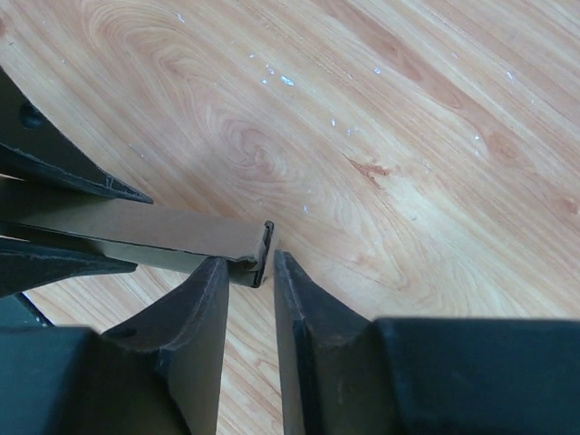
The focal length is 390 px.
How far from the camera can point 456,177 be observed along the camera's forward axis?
233 mm

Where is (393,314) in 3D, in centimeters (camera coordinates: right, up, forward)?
(5.9, -5.6, 23.1)

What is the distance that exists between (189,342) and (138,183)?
191 millimetres

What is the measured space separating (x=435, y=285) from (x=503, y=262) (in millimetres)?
40

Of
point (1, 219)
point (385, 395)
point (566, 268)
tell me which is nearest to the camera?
point (385, 395)

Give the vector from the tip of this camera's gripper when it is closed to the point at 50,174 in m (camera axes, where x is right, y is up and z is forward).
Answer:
(-0.059, 0.032, -0.026)

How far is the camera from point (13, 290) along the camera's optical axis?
0.367ft

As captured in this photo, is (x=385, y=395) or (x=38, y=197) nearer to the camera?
(x=385, y=395)

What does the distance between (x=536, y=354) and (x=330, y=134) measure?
0.209 meters

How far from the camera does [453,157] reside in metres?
0.234

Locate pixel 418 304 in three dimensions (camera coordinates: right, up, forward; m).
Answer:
(0.073, -0.050, 0.231)

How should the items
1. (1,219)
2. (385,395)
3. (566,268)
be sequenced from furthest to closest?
(566,268), (1,219), (385,395)

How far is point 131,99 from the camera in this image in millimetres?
236

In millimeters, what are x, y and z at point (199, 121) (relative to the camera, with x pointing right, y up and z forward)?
(-56, 59, 235)

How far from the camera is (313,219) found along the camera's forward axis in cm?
23.3

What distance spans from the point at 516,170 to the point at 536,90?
48 millimetres

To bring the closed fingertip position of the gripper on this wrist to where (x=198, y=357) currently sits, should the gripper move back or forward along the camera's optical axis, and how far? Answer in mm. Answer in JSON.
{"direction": "back", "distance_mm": 77}

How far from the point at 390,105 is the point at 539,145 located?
0.283 feet

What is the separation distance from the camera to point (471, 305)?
0.231 metres

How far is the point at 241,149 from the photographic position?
0.235 meters

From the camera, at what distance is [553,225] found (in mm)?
232

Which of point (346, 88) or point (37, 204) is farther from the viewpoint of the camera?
point (346, 88)

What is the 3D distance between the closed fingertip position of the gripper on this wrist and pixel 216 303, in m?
0.053

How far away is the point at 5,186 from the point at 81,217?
3.7cm

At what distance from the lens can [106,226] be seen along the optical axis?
139 mm

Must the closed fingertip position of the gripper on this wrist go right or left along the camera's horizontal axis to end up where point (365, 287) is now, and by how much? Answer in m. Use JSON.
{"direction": "right", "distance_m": 0.064}

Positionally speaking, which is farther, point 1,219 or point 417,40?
point 417,40
